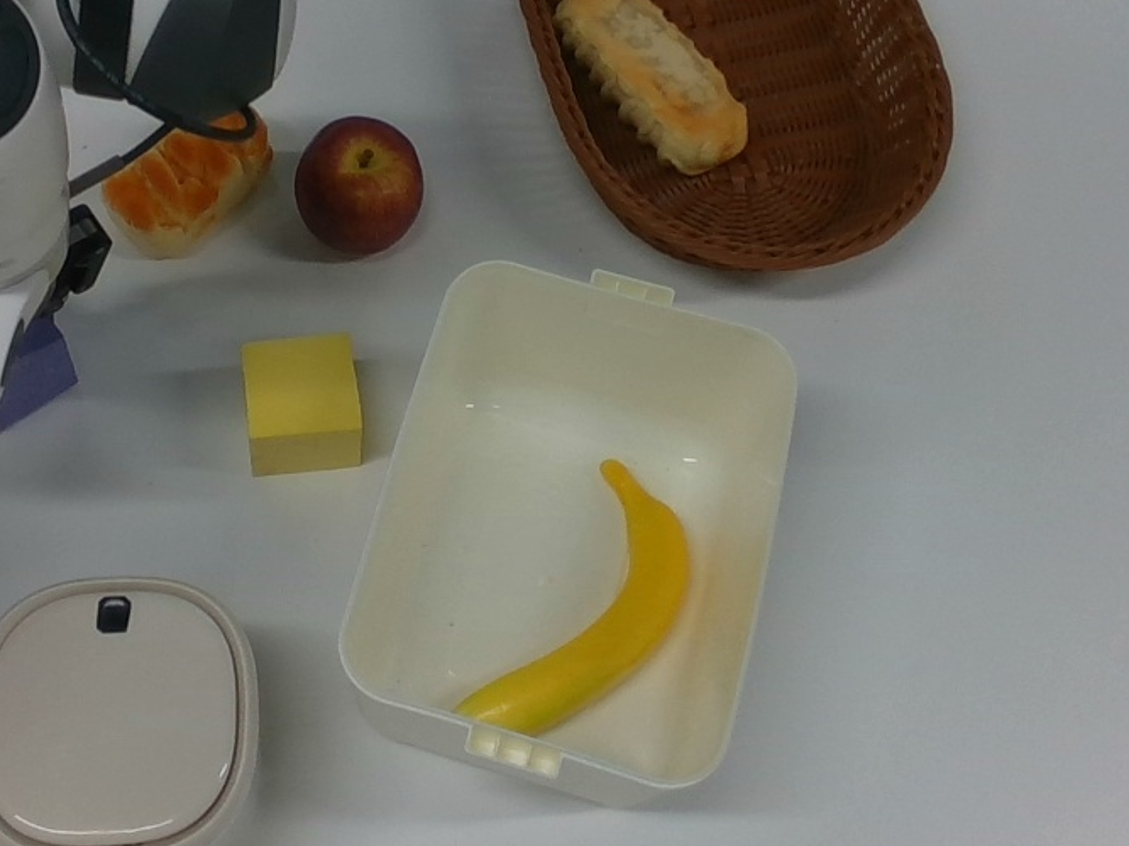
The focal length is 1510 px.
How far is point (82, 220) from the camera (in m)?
0.804
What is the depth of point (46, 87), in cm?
55.9
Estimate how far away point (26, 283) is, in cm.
67.0
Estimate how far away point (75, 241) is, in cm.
80.0
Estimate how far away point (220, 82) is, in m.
0.627
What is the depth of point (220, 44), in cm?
61.7
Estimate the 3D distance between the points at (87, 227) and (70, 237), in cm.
1.1
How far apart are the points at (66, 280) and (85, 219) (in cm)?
5.2
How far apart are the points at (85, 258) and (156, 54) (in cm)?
21.6
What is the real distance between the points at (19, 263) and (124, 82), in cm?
9.1
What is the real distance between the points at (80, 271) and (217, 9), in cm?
25.5
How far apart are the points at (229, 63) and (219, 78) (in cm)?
0.9
